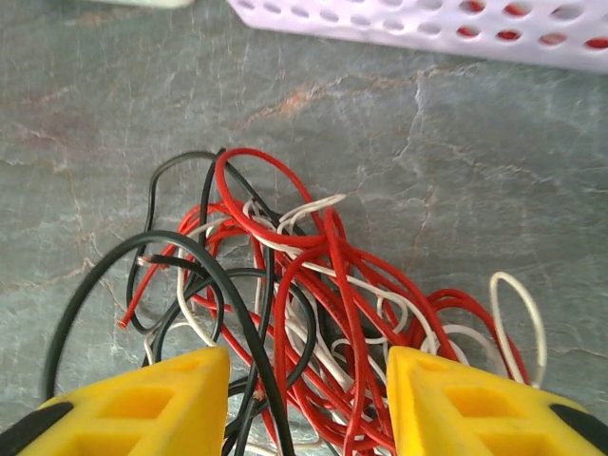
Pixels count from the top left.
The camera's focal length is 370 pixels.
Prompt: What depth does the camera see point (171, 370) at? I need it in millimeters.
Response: 76 millimeters or so.

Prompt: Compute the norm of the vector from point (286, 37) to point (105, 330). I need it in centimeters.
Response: It's about 18.8 centimeters.

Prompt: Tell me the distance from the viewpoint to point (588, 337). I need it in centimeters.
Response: Roughly 13.9 centimeters from the viewpoint.

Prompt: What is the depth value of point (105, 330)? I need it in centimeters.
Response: Approximately 20.4 centimeters.

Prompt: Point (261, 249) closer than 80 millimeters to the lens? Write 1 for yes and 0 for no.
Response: 0

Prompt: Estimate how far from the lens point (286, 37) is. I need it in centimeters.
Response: 19.7 centimeters.

